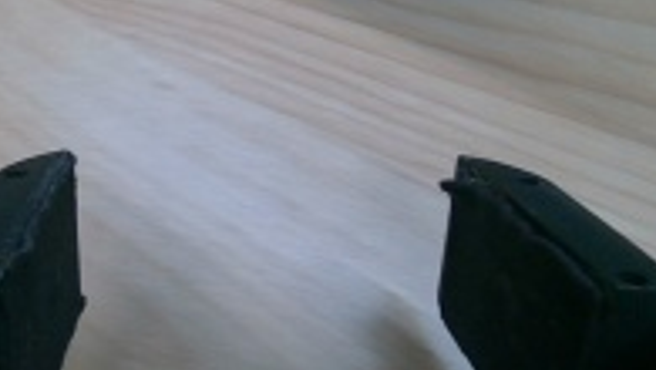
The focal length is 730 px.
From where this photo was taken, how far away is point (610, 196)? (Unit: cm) 13.7 centimetres
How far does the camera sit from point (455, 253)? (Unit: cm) 9.6 centimetres
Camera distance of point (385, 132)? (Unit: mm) 137 millimetres
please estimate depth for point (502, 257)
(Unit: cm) 8.7 centimetres
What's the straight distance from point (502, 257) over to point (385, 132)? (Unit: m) 0.055 metres
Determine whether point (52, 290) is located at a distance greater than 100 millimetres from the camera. no
